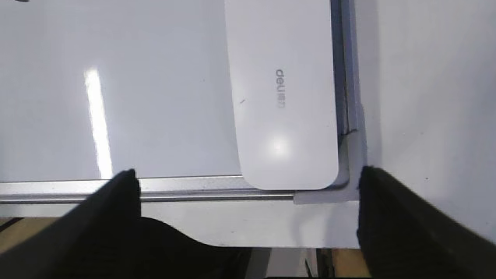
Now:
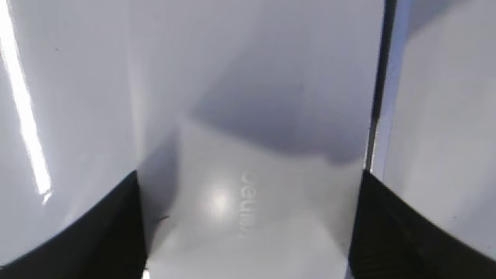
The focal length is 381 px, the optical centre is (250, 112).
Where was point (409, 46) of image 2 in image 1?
[364, 14]
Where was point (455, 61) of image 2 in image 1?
[395, 21]
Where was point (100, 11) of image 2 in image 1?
[189, 13]
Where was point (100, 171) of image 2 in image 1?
[186, 113]
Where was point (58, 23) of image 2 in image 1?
[167, 22]
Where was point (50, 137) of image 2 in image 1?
[159, 92]
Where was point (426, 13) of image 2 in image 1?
out of view
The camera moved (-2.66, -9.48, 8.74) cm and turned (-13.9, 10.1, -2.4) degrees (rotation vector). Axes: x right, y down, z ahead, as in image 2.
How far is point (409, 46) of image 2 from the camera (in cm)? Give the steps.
In image 1: (364, 14)
Lens distortion: small
With the camera's turn undone = (364, 14) rotated by (13.9, -10.1, 2.4) degrees = (307, -83)
Parallax in y = -83 - 46 = -129 px
Pixels from centre = -83 - 112 = -195 px
Depth = (focal length × move down - pixels from centre × move ahead) / parallax = (381 × (-9.48) - (-195) × 8.74) / (-129) = (-3611.88 - (-1704.3)) / (-129) = -1907.58 / (-129) = 14.8 cm
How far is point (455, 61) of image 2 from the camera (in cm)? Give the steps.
In image 1: (395, 21)
Lens distortion: small
With the camera's turn undone = (395, 21) rotated by (13.9, -10.1, 2.4) degrees = (337, -72)
Parallax in y = -72 - 61 = -133 px
Pixels from centre = -72 - 112 = -184 px
Depth = (focal length × move down - pixels from centre × move ahead) / parallax = (381 × (-9.48) - (-184) × 8.74) / (-133) = (-3611.88 - (-1608.16)) / (-133) = -2003.72 / (-133) = 15.1 cm
